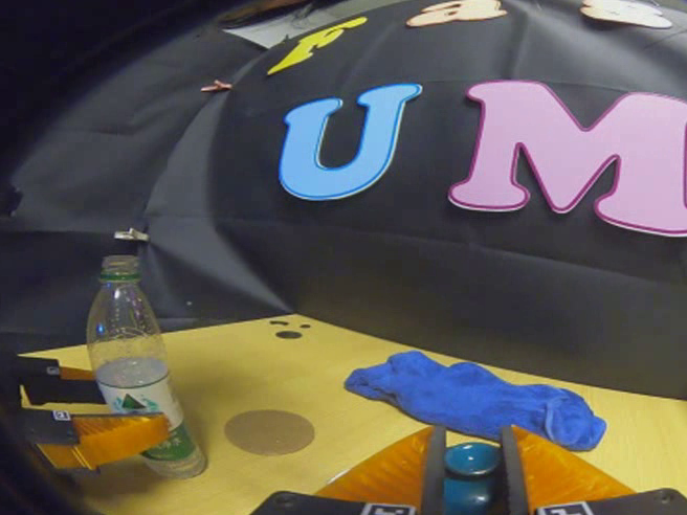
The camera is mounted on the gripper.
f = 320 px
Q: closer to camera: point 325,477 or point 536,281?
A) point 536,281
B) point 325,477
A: B
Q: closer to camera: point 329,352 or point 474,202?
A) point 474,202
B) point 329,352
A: A
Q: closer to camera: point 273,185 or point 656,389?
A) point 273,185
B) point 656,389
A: B
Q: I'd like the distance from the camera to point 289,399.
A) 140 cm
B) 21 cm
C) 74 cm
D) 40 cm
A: D
